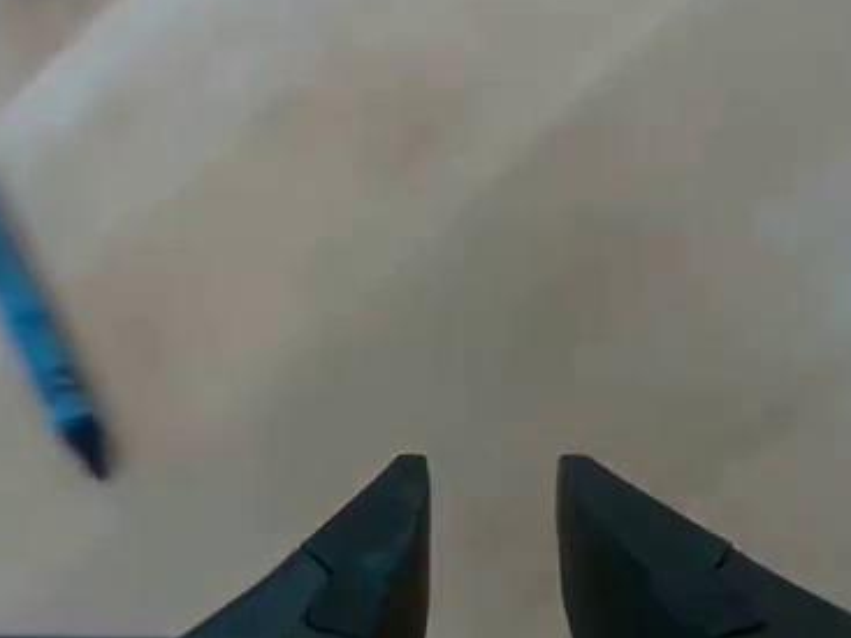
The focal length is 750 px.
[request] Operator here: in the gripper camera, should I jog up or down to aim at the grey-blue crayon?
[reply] up
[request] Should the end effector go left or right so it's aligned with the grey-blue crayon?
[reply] left
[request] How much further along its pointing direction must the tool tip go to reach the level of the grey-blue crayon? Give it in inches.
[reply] 2.3
